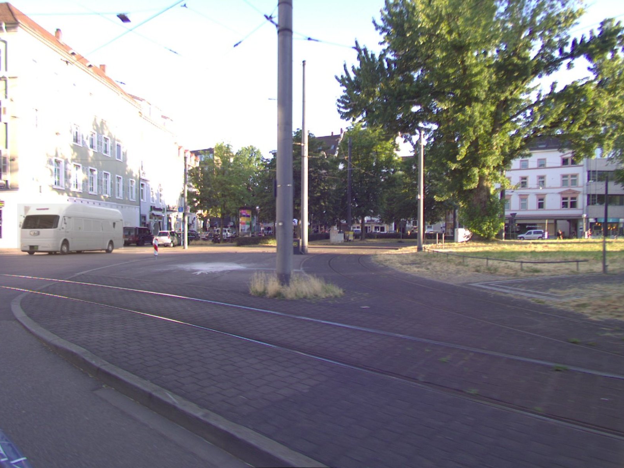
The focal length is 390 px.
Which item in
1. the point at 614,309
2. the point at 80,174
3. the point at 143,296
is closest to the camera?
the point at 614,309

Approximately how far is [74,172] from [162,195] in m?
21.0

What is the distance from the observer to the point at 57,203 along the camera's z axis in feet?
112

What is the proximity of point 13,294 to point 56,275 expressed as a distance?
392 cm

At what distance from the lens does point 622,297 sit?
8.39 meters

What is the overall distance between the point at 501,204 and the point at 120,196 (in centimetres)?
4029

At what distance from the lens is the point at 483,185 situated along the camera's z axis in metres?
28.0

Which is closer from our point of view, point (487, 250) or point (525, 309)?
point (525, 309)

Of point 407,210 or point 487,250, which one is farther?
point 407,210

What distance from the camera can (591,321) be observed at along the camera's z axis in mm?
7072

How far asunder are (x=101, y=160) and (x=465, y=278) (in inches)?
1604

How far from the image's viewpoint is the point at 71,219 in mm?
35931

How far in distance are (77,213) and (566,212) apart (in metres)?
74.6

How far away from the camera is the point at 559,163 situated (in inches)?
2753

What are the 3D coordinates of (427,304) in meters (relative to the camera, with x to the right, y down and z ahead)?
(2.58, 1.54, 8.84)

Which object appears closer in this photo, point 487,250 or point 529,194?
point 487,250

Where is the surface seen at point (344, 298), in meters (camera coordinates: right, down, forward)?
(0.79, 1.51, 9.49)

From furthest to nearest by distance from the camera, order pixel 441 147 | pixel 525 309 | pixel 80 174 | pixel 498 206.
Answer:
pixel 80 174 > pixel 441 147 > pixel 498 206 > pixel 525 309

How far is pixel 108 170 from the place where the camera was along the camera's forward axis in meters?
42.5

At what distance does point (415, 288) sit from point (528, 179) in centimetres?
7157

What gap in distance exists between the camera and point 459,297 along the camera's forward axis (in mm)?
9733

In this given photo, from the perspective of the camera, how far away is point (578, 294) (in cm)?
893

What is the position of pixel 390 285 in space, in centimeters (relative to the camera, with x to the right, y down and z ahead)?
(242, 153, 1206)
